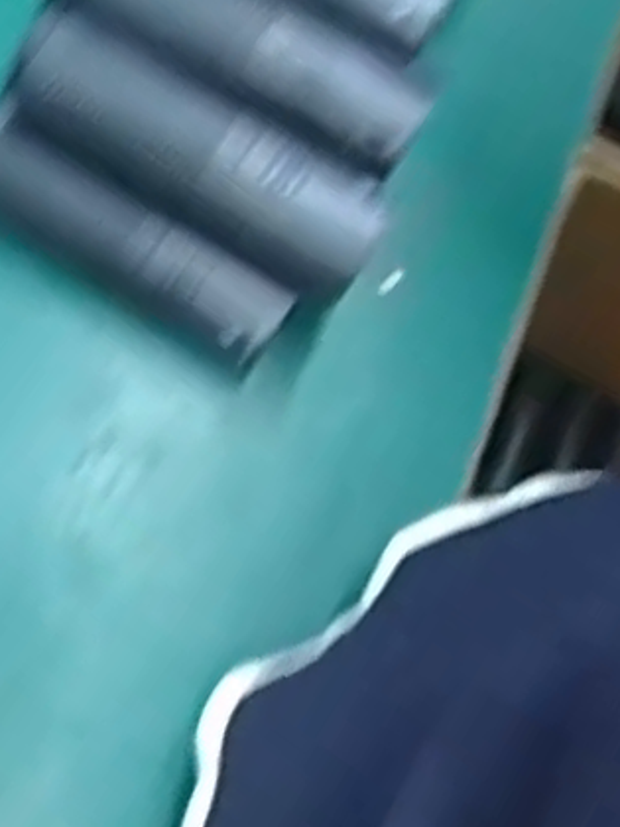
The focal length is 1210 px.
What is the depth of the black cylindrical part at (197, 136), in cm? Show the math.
Endpoints: (20, 49), (370, 256)
Physical size ≈ 17.4 cm
Size in the image = √((370 - 20)² + (256 - 49)²) = 407 px
Distance from the camera = focal length × physical size / size in the image = 1210 × 17.4 / 407 = 51.7 cm
